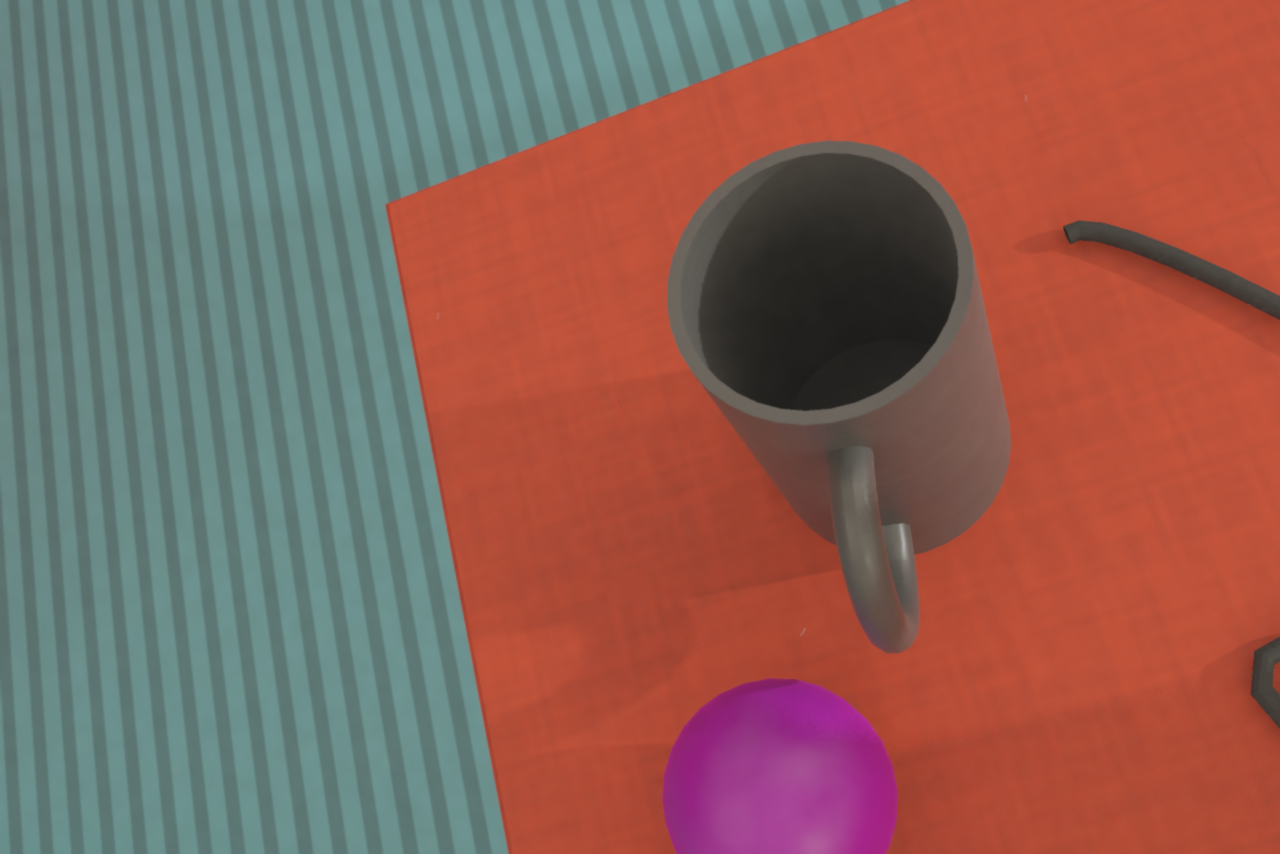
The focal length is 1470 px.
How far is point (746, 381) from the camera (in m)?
0.374
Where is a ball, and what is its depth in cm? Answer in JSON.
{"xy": [779, 775], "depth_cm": 33.3}
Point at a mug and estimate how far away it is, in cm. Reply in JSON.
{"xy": [837, 326], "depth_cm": 40.2}
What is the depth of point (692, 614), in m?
0.410
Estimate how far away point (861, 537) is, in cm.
30.5
